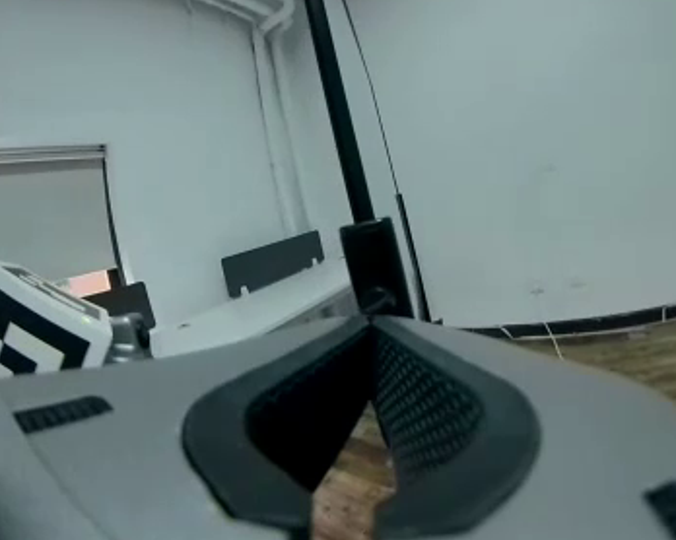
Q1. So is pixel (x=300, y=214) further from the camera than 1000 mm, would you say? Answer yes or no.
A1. Yes.

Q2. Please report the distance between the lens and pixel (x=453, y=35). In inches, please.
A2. 53.4 in.

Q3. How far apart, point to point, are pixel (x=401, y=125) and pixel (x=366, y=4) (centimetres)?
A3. 102.4 cm.

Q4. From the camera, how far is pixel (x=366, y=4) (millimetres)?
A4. 1594 mm.

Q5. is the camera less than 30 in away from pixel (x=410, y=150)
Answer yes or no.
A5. No.

